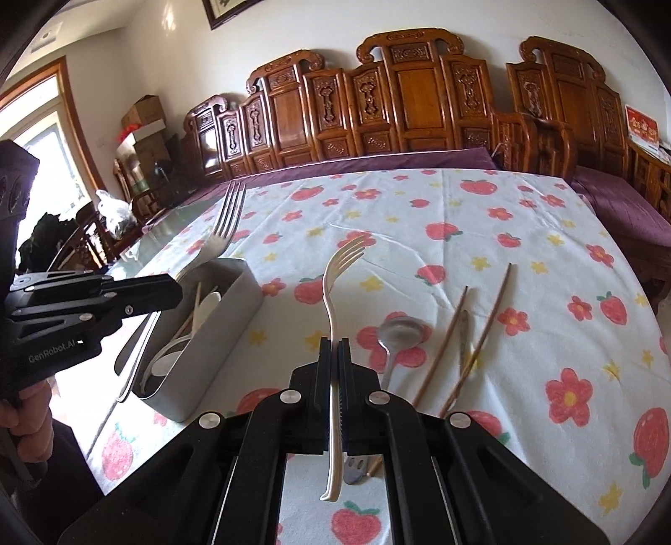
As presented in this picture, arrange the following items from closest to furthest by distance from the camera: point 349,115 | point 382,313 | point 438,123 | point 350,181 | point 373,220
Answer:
point 382,313 → point 373,220 → point 350,181 → point 438,123 → point 349,115

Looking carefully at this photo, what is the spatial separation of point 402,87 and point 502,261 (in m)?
1.096

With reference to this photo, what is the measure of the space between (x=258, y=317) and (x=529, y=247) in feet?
1.203

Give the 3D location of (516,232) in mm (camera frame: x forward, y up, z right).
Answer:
(301, 73, 265)

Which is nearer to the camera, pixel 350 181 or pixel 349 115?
pixel 350 181

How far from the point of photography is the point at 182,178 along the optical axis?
1.661 metres

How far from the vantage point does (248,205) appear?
2.092ft

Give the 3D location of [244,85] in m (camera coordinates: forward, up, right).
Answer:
(1.190, 1.232, -0.556)

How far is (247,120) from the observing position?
4.282 ft

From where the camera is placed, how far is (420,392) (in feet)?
0.612

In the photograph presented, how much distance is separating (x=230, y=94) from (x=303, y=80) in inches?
22.79

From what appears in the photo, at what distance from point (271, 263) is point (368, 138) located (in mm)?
1027

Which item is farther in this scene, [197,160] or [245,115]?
[197,160]

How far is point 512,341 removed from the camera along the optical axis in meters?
0.192

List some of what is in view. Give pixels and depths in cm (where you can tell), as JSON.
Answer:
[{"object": "box", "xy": [210, 335], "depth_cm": 23.9}, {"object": "metal fork", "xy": [227, 226]}, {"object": "white plastic fork", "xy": [330, 274]}, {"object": "metal spoon", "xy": [396, 333], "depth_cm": 23.6}, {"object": "small metal utensil", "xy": [464, 335], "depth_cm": 21.4}]

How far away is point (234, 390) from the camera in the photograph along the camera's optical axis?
0.229 m

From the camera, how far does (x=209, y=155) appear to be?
1.549 metres

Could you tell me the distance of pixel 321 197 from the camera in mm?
538
